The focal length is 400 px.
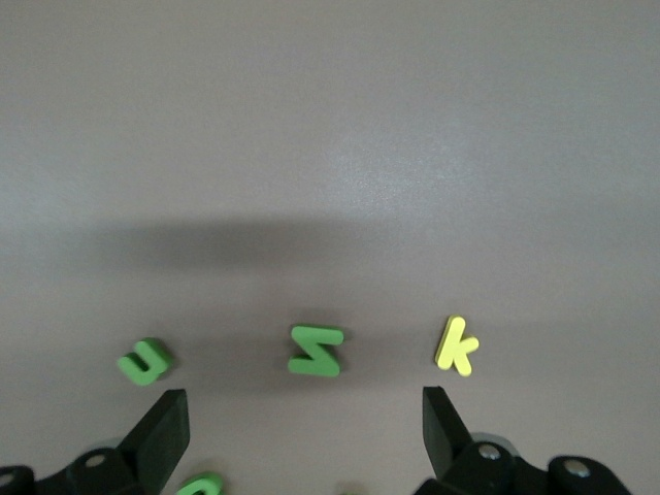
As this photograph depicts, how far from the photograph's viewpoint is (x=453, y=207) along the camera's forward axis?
0.242 metres

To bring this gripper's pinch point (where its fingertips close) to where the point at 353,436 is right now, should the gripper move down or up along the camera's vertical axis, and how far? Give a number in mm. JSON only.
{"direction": "down", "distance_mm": 61}

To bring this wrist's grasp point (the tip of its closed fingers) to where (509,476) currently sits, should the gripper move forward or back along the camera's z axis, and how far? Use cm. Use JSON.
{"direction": "back", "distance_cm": 6.8}

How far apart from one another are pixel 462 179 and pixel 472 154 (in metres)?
0.016

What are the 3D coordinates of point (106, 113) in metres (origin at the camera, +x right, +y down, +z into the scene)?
(-0.135, -0.081, 0.236)

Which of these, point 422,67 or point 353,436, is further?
point 353,436

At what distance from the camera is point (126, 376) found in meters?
0.251

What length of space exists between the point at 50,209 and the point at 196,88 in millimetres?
117

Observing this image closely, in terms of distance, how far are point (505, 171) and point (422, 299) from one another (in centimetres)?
9.3

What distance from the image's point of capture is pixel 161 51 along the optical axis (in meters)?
0.233

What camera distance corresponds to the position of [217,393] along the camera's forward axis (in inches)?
9.93

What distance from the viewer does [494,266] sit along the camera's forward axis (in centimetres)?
24.5

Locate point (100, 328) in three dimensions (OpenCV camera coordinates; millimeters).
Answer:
(-145, 50, 248)

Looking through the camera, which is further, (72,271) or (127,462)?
(72,271)

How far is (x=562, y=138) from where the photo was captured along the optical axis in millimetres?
239

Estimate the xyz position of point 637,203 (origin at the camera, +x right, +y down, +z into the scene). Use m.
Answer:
(0.187, -0.028, 0.242)

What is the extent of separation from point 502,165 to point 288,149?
0.425 ft

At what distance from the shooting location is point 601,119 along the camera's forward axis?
0.238 m

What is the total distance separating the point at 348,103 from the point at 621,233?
0.186 metres

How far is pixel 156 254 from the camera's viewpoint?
0.244 meters

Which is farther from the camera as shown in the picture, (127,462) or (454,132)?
(454,132)

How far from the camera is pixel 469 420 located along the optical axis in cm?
25.4

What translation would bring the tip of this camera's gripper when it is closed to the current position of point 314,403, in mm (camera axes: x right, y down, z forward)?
(-1, 38, 89)

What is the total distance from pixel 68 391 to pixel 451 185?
10.74 inches

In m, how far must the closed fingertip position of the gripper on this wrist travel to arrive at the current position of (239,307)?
0.098
